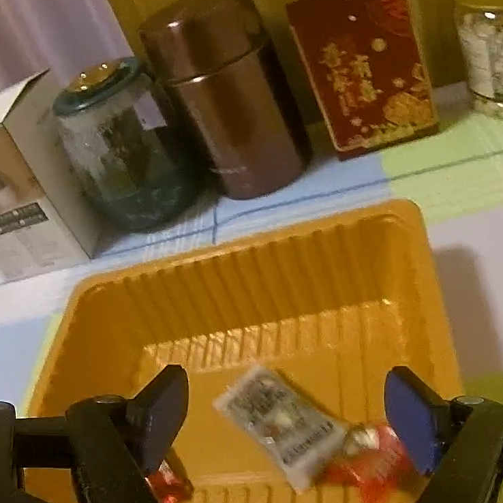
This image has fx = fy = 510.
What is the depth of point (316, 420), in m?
0.284
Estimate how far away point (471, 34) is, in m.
0.423
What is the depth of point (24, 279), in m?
0.534
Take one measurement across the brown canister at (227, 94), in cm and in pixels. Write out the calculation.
True size ≈ 9.7 cm
Edges: (185, 113), (282, 70)
Size in the image = √((282 - 185)² + (113 - 70)²) = 106 px
